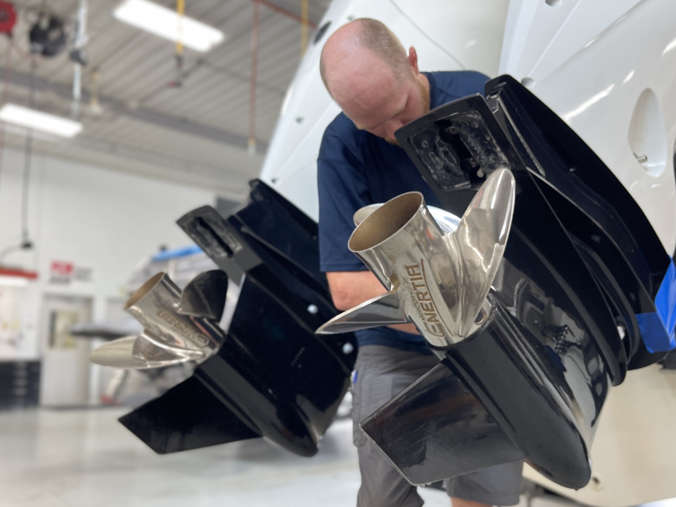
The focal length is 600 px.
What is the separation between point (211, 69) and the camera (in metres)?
8.48

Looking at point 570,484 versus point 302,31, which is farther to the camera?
point 302,31

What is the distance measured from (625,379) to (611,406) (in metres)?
0.08

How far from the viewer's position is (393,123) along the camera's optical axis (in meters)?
1.08

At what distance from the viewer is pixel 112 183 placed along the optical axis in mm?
11953

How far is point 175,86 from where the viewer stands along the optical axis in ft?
16.3

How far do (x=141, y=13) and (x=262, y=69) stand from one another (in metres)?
2.34

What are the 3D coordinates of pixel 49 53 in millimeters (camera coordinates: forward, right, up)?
(6430, -3001, 2083)

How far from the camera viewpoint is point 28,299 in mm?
10661

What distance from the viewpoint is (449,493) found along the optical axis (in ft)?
4.09

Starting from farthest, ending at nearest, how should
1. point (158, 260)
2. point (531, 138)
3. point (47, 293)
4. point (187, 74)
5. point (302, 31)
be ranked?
point (47, 293), point (187, 74), point (302, 31), point (158, 260), point (531, 138)

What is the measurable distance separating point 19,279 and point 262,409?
9537mm

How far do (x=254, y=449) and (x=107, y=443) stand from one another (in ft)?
4.89

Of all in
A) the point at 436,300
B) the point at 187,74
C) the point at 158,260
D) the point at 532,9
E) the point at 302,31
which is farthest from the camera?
the point at 187,74

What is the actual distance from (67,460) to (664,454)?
434cm

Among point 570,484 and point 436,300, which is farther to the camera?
point 570,484

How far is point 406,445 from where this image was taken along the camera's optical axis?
0.97m

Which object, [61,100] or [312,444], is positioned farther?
[61,100]

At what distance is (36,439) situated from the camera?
583 cm

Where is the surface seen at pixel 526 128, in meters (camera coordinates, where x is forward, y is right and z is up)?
(0.89, 0.28, 0.19)

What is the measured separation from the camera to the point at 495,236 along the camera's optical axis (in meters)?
0.74

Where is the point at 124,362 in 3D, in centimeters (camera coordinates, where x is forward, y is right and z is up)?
(134, -47, -24)

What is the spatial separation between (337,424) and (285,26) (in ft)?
15.9
